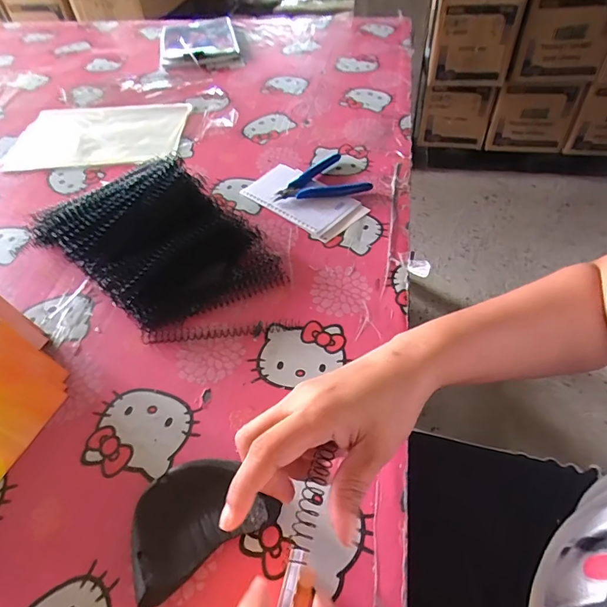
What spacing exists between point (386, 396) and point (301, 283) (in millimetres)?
229

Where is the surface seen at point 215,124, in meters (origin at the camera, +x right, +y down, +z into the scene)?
(-0.135, -0.275, 0.646)

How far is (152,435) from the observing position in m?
0.346

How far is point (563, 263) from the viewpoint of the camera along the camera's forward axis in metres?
1.714

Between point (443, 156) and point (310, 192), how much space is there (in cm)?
164.2

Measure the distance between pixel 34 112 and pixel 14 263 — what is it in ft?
1.327

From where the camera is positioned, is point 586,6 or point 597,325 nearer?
point 597,325

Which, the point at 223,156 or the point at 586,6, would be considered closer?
the point at 223,156

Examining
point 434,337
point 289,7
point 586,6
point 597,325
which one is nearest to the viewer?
point 434,337

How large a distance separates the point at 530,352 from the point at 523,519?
0.242 metres

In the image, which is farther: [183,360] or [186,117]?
[186,117]

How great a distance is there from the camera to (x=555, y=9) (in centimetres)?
149.4

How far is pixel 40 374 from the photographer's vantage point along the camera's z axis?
1.168ft

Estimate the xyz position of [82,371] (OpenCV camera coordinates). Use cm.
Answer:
(-20.3, 6.2, 38.7)

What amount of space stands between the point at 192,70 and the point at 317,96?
10.90 inches

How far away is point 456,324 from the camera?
11.32 inches

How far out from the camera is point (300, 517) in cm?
29.2

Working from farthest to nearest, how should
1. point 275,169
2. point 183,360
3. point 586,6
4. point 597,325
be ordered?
1. point 586,6
2. point 275,169
3. point 183,360
4. point 597,325

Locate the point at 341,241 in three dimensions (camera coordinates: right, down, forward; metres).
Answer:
(0.043, -0.071, 0.480)

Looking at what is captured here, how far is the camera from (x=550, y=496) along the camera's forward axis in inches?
17.24

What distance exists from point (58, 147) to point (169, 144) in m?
0.169

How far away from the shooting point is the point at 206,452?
0.336m

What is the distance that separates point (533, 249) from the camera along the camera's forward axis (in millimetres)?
1671
